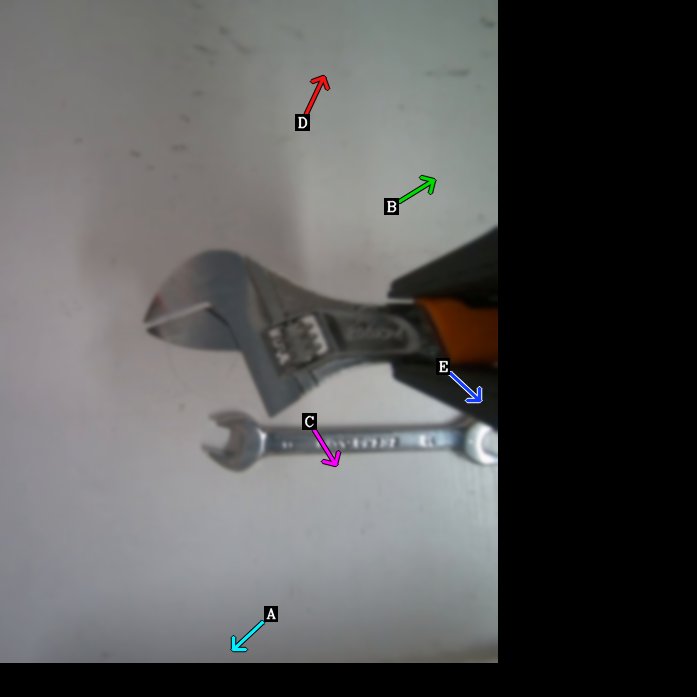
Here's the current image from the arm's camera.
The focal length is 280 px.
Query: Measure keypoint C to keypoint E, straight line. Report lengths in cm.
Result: 10.6 cm
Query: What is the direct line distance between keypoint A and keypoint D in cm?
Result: 31.7 cm
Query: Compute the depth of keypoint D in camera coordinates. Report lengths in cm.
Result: 16.2 cm
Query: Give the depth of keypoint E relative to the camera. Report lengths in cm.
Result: 6.1 cm
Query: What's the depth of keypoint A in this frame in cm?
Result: 14.3 cm
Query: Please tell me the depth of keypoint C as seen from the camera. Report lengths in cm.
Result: 14.9 cm
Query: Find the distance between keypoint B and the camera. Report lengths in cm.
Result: 15.6 cm
